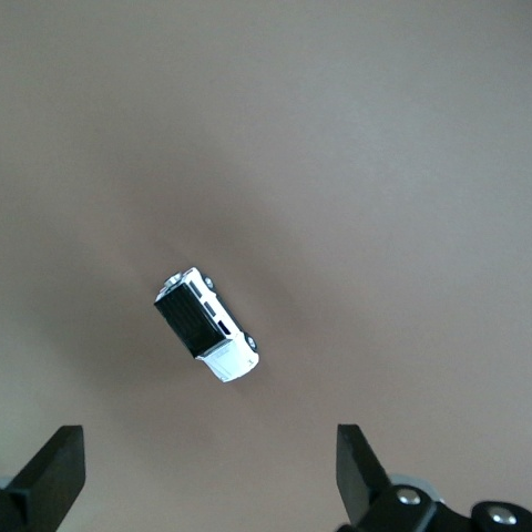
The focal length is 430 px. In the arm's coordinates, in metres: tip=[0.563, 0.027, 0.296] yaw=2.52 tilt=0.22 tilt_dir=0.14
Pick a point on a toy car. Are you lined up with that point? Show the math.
Toy car: at (188, 302)
Where the gripper would land: (274, 261)
Gap right in the picture: about -0.082 m
Gap up in the picture: about -0.032 m
Picture right, in the arm's axes = (cos(yaw), sin(yaw)) = (cos(2.52), sin(2.52)) = (-0.813, 0.582)
Picture up, in the arm's axes = (-sin(yaw), cos(yaw)) = (-0.582, -0.813)
Move = gap right * picture right + gap up * picture up = -0.082 * (-0.813, 0.582) + (-0.032) * (-0.582, -0.813) = (0.085, -0.022) m
Target = tip + move = (0.563, 0.027) + (0.085, -0.022) = (0.648, 0.005) m
Length of the move = sqrt(0.085^2 + (-0.022)^2) = 0.088 m
Lined up (within 0.02 m)? 0.088 >= 0.02, so no
